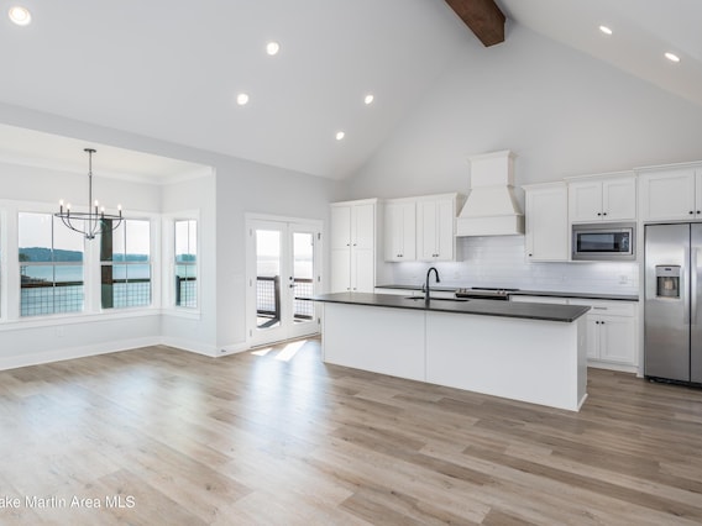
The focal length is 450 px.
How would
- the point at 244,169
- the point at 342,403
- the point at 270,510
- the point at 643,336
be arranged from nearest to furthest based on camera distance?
the point at 270,510
the point at 342,403
the point at 643,336
the point at 244,169

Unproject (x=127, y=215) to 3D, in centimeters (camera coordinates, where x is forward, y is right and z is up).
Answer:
(657, -334, 71)

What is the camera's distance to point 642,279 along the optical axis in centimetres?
507

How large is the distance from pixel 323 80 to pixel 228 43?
1527 millimetres

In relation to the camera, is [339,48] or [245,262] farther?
[245,262]

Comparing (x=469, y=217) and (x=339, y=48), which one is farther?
(x=469, y=217)

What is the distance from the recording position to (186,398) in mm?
4276

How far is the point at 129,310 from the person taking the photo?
6581 millimetres

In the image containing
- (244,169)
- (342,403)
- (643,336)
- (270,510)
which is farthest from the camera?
(244,169)

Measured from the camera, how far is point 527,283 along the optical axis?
6488mm

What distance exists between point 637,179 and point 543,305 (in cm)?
197

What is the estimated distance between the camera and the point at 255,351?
20.8ft

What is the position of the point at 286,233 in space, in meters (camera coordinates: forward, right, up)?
(7.05, -1.04, 0.46)

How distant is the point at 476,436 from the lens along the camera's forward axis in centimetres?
343

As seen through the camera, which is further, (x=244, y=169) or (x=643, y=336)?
(x=244, y=169)

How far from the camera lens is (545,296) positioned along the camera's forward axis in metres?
5.83

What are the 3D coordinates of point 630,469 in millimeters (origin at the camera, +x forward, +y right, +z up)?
(2907, 1774, -1315)

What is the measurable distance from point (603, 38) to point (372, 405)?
4.47m

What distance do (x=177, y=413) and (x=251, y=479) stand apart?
1.46m

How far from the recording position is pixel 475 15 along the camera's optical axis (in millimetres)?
5722

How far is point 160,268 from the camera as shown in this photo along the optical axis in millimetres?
6971

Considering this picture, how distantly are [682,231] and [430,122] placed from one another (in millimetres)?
3874

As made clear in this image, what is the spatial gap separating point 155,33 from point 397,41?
3.16 meters
